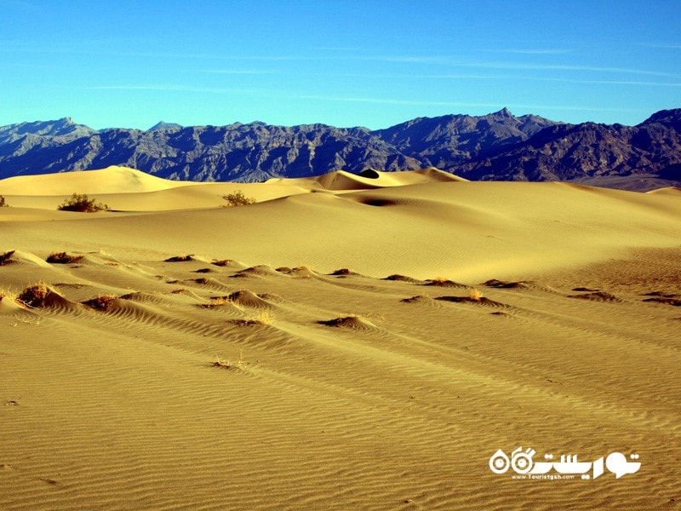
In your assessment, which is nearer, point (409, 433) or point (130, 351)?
point (409, 433)

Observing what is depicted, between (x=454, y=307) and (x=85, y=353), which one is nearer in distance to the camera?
(x=85, y=353)

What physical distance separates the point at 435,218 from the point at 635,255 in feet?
36.8

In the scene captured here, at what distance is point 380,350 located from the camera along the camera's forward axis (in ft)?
44.5

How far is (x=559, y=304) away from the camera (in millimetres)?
20641

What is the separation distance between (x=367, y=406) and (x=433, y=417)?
32.0 inches

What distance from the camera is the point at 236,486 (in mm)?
6598

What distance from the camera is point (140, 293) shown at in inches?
635

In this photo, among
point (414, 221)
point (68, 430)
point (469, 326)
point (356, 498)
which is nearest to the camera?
point (356, 498)

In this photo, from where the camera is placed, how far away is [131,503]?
6055 millimetres

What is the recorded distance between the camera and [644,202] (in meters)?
64.0

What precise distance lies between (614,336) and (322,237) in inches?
819

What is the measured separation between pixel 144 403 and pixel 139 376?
127 centimetres

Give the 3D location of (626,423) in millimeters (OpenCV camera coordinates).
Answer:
(3515, 2063, 9859)

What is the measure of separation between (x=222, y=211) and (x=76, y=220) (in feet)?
23.7

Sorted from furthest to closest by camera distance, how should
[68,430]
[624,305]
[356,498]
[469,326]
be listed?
[624,305] > [469,326] > [68,430] > [356,498]

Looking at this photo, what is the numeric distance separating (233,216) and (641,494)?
110ft

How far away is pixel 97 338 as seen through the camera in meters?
12.3

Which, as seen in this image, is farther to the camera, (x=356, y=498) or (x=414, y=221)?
(x=414, y=221)

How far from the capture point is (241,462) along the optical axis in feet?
23.7

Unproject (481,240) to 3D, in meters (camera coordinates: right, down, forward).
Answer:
(6.54, -0.69, 37.28)

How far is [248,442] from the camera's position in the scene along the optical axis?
784cm

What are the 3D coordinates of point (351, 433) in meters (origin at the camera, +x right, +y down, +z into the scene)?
(0.11, 1.86, 8.44)
